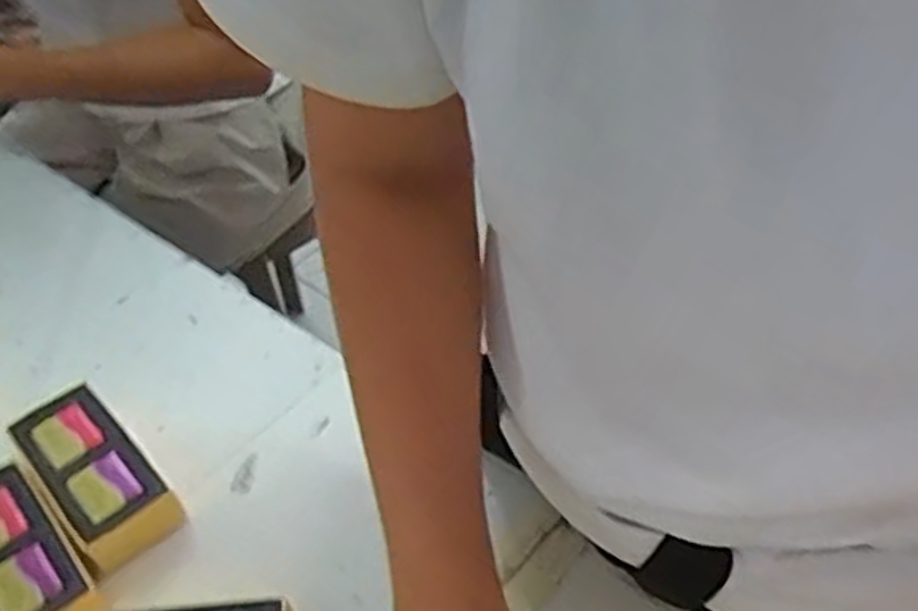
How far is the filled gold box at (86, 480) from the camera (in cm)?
53.5
